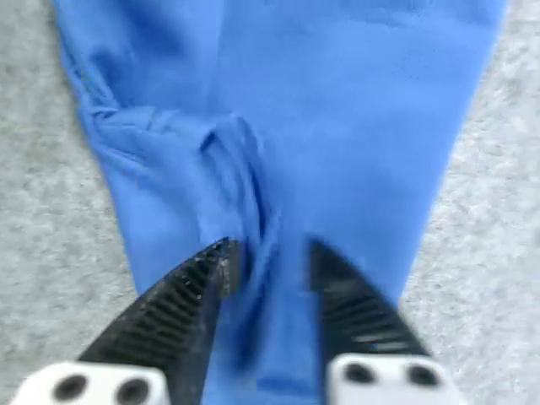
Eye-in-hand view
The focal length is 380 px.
In camera coordinates, the surface at (222,154) has a depth of 144 mm.
The range from the camera to the surface at (414,94) is 150 mm.
The image puts the surface at (37,124) at a depth of 146 mm.
As far as I can tell, the surface at (333,19) is 137 mm from the camera.
Seen from the camera, the surface at (135,99) lies at a depth of 138 mm.
